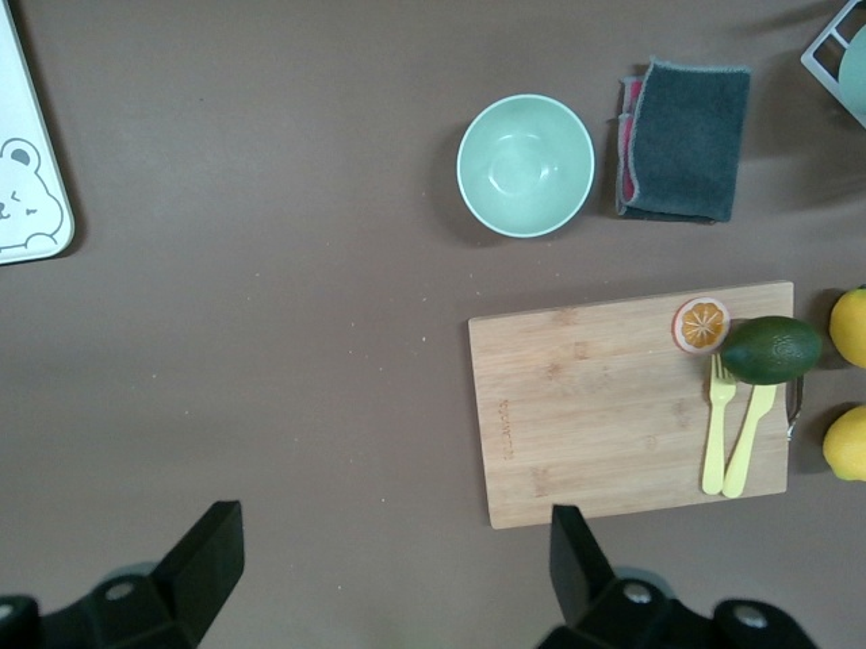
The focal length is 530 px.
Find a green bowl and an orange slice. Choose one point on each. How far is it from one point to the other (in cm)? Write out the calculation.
Green bowl: at (524, 156), depth ≈ 48.7 cm
Orange slice: at (701, 323), depth ≈ 52.1 cm
Gap across the image ≈ 24.1 cm
Depth gap = 52.1 - 48.7 = 3.4 cm
Straight-line distance = √(gap across the image² + depth gap²) = √(24.1² + 3.4²) = 24.3 cm
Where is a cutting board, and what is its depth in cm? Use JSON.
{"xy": [593, 404], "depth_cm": 54.3}
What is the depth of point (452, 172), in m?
0.503
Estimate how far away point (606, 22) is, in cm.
47.5
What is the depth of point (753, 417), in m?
0.545
